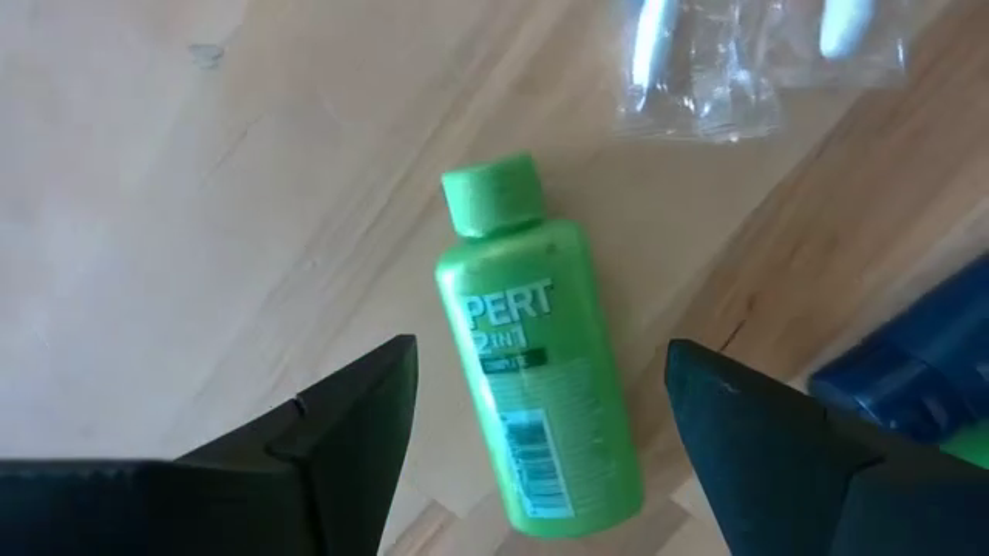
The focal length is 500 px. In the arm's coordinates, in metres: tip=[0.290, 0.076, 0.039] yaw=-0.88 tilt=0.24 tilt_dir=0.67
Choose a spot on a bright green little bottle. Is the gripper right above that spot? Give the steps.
Bright green little bottle: at (532, 371)
Spot straight below the gripper: (542, 365)
Offset right in the picture ~ -0.002 m
Offset up in the picture ~ -0.001 m
Picture right, in the arm's axes = (cos(yaw), sin(yaw)) = (cos(-0.88), sin(-0.88)) = (0.637, -0.771)
Picture up, in the arm's axes = (-sin(yaw), cos(yaw)) = (0.771, 0.637)
Move = offset right * picture right + offset up * picture up = -0.002 * (0.637, -0.771) + (-0.001) * (0.771, 0.637) = (-0.002, 0.001) m
New position = tip + move = (0.290, 0.076) + (-0.002, 0.001) = (0.288, 0.077) m
Length of the move = sqrt((-0.002)**2 + 0.001**2) = 0.002 m
Lined up (within 0.02 m)? 0.002 < 0.02, so yes
